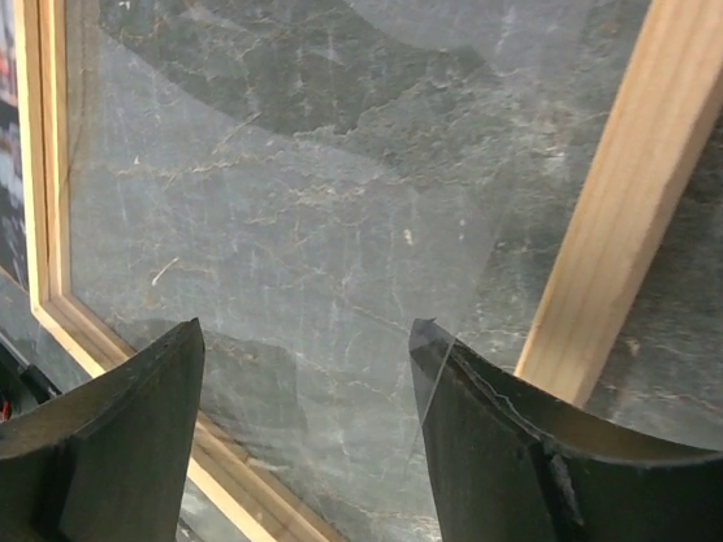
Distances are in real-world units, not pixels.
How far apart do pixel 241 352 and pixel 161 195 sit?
89 millimetres

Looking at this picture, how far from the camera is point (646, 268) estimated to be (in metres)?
0.144

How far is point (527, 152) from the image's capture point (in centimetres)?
15.8

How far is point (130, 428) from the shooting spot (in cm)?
8.7

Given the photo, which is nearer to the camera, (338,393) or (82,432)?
(82,432)

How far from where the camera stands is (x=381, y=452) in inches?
8.54

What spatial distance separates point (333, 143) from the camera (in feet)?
0.654

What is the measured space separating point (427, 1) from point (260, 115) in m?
0.081

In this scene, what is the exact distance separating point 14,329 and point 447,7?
0.464 metres

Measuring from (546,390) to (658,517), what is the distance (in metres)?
0.106

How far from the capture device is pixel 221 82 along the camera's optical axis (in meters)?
0.229

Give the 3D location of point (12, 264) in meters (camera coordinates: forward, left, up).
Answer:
(0.420, 0.276, 0.005)

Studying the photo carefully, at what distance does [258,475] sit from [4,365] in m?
0.341

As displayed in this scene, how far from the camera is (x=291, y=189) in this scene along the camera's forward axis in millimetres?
216

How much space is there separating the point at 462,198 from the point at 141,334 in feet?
0.734

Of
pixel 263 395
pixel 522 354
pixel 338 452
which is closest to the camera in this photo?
pixel 522 354

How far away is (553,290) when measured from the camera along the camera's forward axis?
15.3cm

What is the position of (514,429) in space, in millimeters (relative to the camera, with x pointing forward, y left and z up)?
(81, -21, -22)

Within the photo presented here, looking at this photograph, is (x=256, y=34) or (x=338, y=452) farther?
(x=338, y=452)

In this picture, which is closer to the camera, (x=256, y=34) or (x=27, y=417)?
(x=27, y=417)

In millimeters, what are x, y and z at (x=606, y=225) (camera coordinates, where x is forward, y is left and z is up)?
(142, -59, 11)

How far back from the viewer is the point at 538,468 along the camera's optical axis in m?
0.069

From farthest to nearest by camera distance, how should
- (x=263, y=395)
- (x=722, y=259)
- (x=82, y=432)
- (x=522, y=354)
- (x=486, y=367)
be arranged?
(x=263, y=395), (x=522, y=354), (x=722, y=259), (x=486, y=367), (x=82, y=432)
